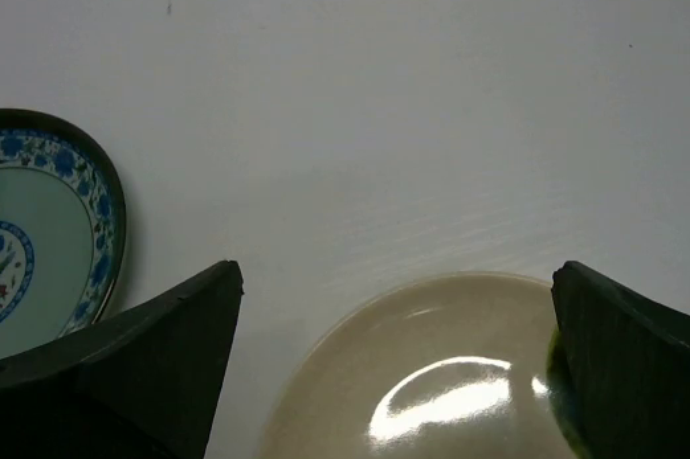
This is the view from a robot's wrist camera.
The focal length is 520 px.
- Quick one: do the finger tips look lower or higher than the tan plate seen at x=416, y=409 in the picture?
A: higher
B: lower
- A
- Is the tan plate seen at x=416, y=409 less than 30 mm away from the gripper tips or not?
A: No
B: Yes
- A
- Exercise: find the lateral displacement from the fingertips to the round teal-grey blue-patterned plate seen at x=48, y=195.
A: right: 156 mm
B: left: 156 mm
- B
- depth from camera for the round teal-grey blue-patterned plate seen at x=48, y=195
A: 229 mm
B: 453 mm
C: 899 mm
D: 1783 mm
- A
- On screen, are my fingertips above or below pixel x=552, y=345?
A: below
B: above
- B
